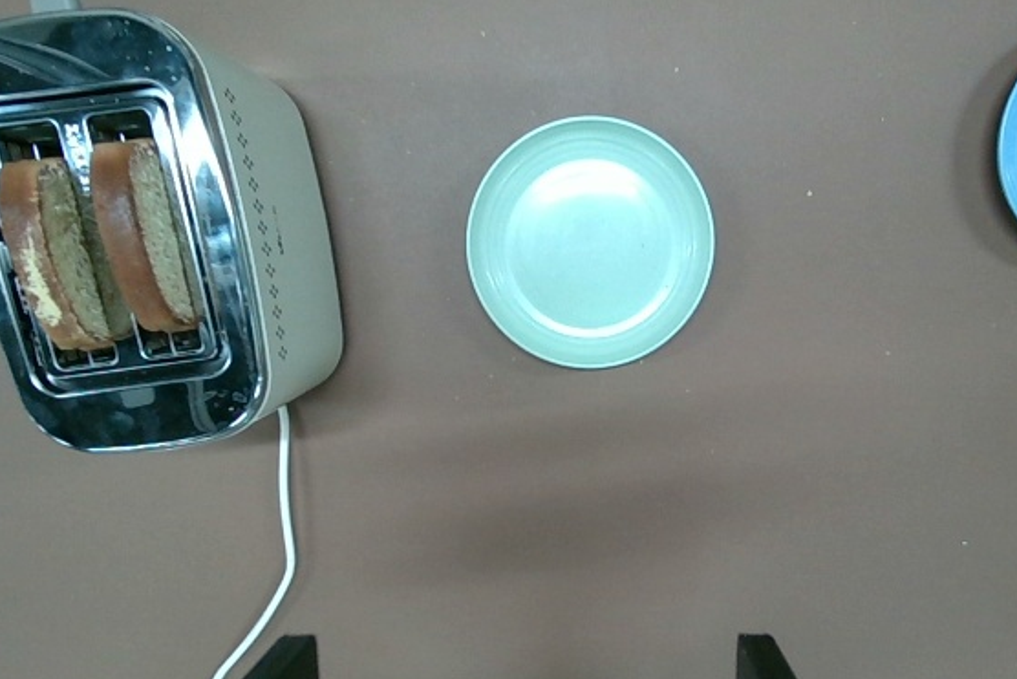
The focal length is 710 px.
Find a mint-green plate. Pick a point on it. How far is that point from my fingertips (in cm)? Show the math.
Where the fingertips would meet: at (530, 649), depth ~ 16.4 cm
Mint-green plate: at (591, 227), depth ~ 58.1 cm
Ahead = object depth - fingertip depth = 58.1 - 16.4 = 41.7 cm
Right of the fingertips ~ 2.4 cm
Down from the fingertips ~ -18.8 cm
Straight-line distance = sqrt(ahead**2 + right**2 + down**2) = sqrt(41.7**2 + 2.4**2 + (-18.8)**2) = 45.8 cm
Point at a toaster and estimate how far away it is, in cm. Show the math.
Position in the image: (79, 79)
Edges: (123, 11), (181, 445)
Apparent size = sqrt((181 - 123)**2 + (445 - 11)**2) = 438 px
Real size ~ 24.5 cm
Depth = focal length * real size / apparent size = 710 * 24.5 / 438 = 39.7 cm
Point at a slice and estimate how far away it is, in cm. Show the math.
Position in the image: (127, 182)
Edges: (113, 143), (171, 332)
Apparent size = sqrt((171 - 113)**2 + (332 - 143)**2) = 198 px
Real size ~ 10.3 cm
Depth = focal length * real size / apparent size = 710 * 10.3 / 198 = 36.9 cm
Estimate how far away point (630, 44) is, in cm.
56.2
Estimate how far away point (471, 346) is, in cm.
60.5
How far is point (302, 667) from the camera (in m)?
0.14
